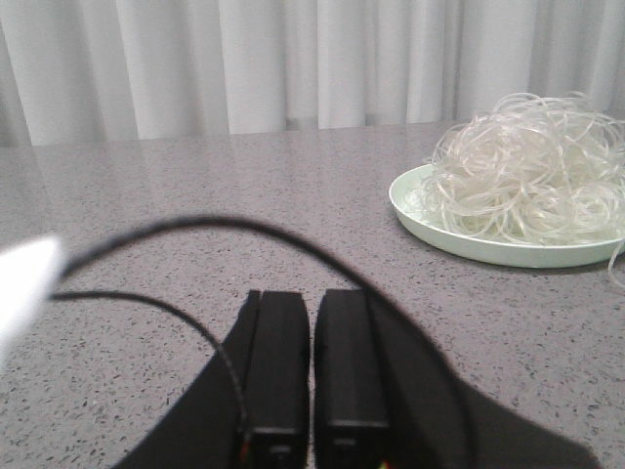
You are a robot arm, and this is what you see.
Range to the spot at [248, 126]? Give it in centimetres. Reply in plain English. 69.2 cm, roughly.
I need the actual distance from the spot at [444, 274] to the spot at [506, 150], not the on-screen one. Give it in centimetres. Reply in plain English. Around 9.0 cm, point to point.
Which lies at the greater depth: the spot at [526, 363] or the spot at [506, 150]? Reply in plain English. The spot at [506, 150], I'd say.
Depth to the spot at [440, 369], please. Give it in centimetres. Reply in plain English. Somewhere near 7.9 cm.
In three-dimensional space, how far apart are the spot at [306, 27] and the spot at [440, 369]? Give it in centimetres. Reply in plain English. roughly 65.7 cm
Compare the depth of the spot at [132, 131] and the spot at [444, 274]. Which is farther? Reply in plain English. The spot at [132, 131] is further.
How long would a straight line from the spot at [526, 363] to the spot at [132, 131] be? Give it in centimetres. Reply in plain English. Just about 64.4 cm.
